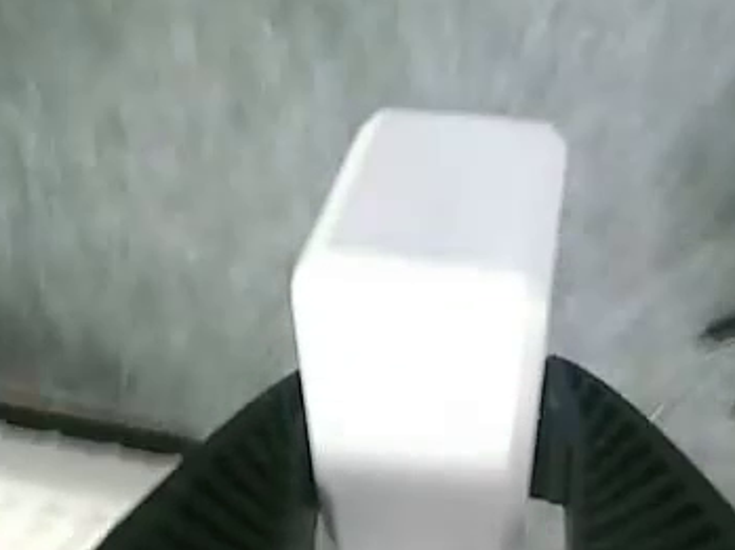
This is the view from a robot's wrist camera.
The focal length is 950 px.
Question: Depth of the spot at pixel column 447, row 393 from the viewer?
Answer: 10 cm.

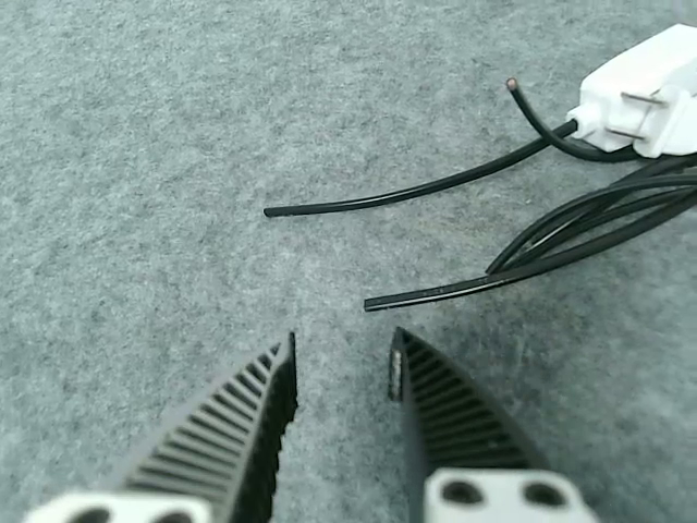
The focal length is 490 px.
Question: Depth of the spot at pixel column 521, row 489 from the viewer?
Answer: 7 cm.

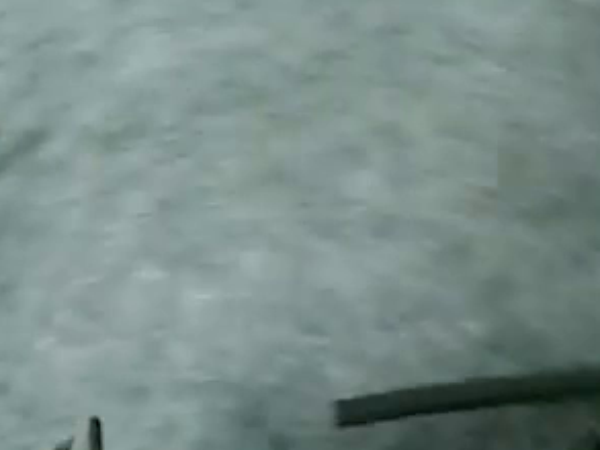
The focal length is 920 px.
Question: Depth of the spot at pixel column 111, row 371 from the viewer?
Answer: 16 cm.

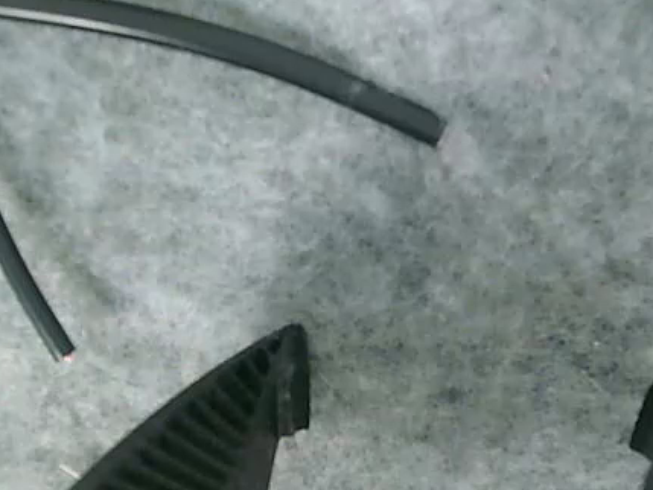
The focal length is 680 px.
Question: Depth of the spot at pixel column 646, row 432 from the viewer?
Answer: 11 cm.

